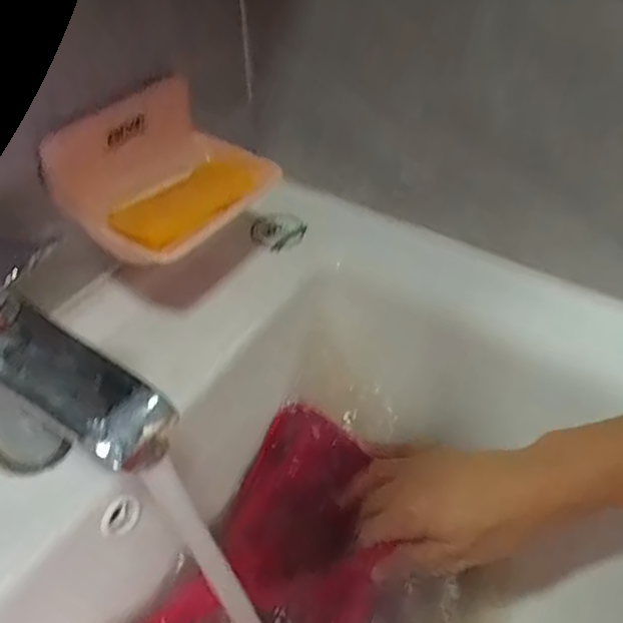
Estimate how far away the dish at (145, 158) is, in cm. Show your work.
Edge pixels: (50, 197), (186, 81)
Actual size ~ 11.7 cm
Size in the image = sqrt((186 - 50)**2 + (197 - 81)**2) = 179 px
Focal length ~ 620 px
Distance = focal length * actual size / size in the image = 620 * 11.7 / 179 = 40.5 cm
